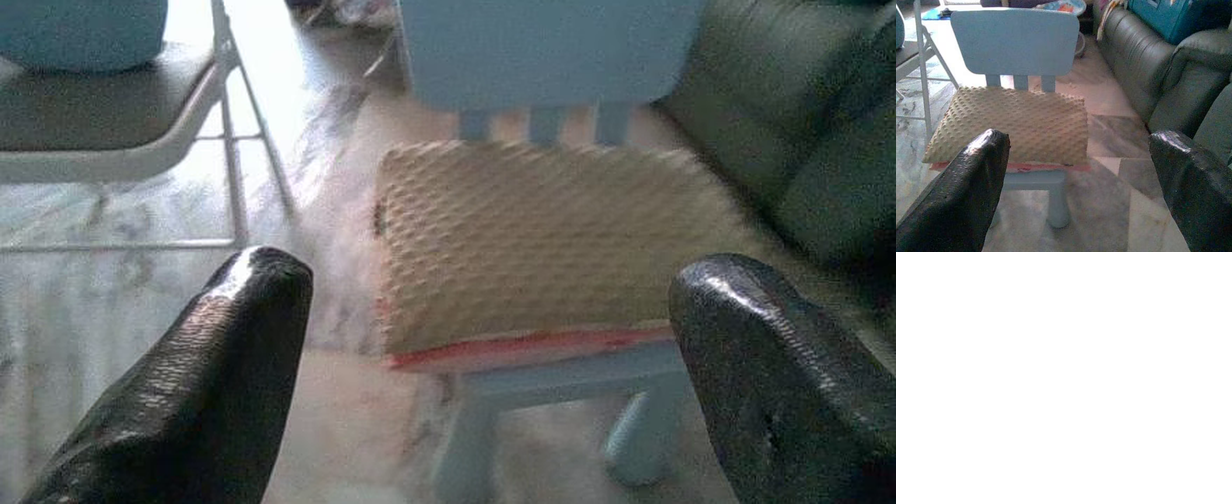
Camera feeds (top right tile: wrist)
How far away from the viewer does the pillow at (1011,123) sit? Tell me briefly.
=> It's about 0.581 m away.
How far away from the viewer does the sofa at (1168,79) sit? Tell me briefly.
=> It's about 0.879 m away.
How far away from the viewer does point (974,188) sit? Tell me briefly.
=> It's about 0.065 m away.
